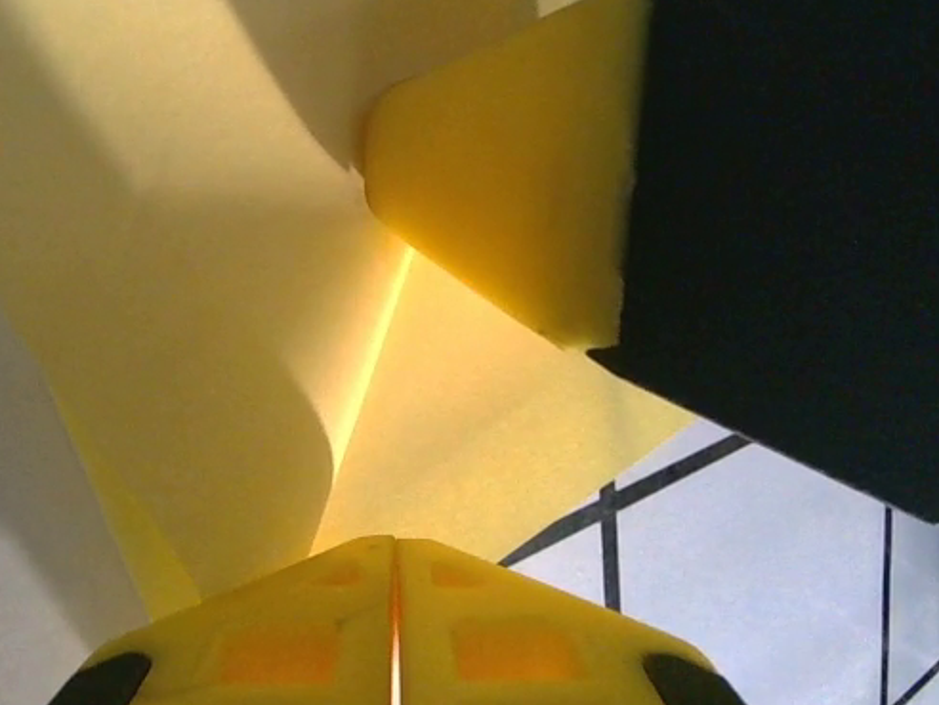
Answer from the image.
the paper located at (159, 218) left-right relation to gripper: Left
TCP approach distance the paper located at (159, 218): 1.0 centimetres
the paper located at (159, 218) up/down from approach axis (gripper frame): Up by 4.3 centimetres
